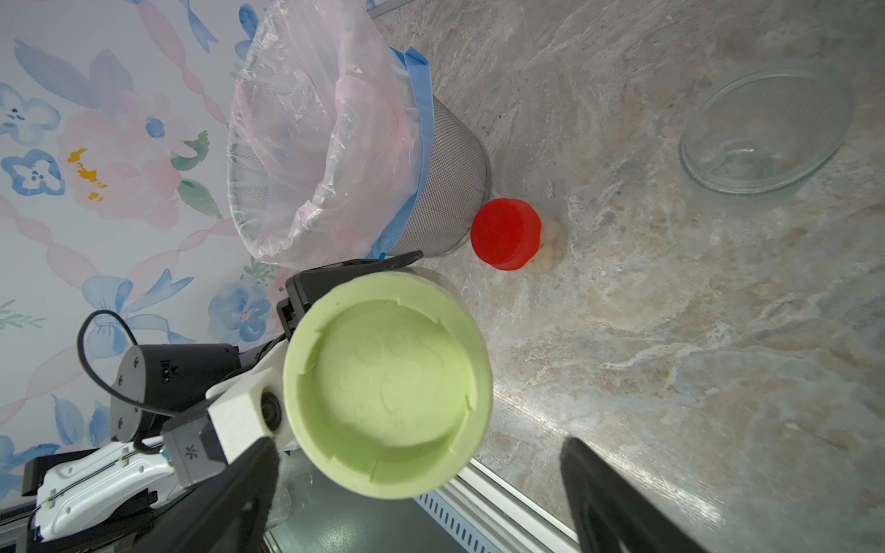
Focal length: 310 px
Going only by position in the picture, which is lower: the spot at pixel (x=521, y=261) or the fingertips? The fingertips are lower in the picture.
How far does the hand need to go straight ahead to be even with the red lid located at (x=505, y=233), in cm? The red lid located at (x=505, y=233): 24.1cm.
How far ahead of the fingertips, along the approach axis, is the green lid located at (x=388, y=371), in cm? Something like 2.7cm.
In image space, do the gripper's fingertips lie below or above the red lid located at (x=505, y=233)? In the photo, the gripper's fingertips are below the red lid located at (x=505, y=233).
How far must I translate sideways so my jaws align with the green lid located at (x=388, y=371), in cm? Just about 1.4cm left.
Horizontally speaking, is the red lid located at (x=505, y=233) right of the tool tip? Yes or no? yes
